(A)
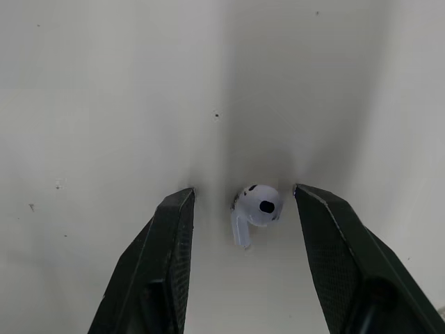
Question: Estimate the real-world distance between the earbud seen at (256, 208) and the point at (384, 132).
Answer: ~0.054 metres.

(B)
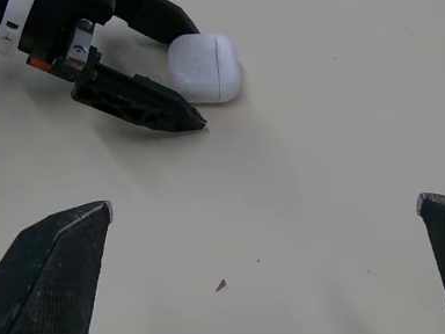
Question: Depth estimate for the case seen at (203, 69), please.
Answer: ~0.280 metres.

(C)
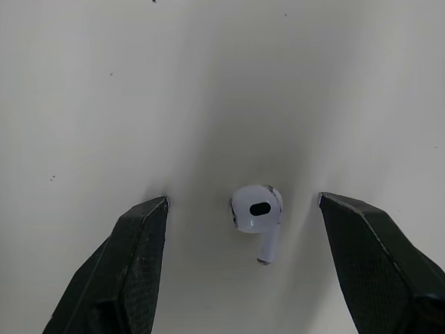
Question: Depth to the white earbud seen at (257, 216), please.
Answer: ~0.098 metres.

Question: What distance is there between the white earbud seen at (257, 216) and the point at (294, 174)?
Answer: ~0.020 metres.

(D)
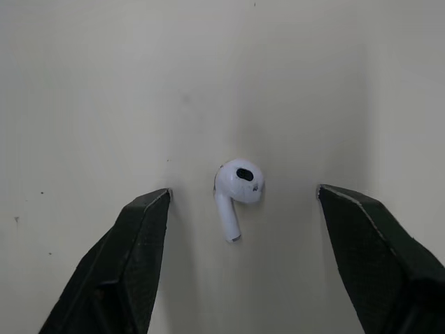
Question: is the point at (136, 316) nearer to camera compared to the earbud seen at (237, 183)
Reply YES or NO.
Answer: YES.

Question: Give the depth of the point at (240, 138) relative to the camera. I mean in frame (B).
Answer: ~0.271 metres.

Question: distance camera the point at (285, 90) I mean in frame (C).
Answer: ~0.095 metres.

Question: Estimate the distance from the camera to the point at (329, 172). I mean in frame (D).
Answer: ~0.102 metres.

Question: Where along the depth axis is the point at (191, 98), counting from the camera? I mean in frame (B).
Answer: ~0.280 metres.

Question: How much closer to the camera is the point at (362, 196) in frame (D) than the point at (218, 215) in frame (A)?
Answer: 0.026 metres.

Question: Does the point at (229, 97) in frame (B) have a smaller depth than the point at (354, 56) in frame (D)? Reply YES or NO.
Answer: NO.

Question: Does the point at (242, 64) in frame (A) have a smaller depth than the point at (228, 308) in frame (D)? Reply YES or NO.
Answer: YES.

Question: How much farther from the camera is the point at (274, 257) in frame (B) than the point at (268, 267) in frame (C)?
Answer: 0.115 metres.

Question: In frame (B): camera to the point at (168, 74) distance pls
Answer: ~0.284 metres.

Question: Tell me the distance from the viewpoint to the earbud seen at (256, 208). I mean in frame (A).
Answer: ~0.099 metres.

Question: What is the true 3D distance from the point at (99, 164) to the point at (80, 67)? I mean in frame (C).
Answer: ~0.030 metres.

